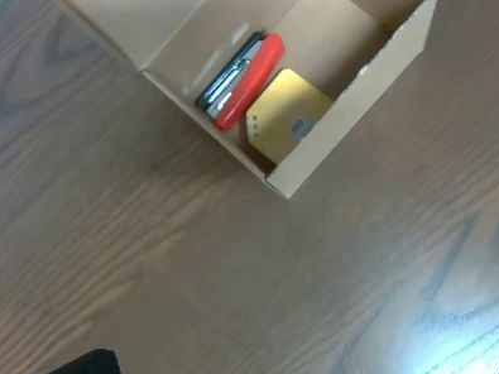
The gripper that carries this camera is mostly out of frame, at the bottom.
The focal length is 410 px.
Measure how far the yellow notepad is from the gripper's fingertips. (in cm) 33.2
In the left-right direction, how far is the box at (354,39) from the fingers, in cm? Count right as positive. +4.8
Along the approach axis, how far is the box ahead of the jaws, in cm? 36.8
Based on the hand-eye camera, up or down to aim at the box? up
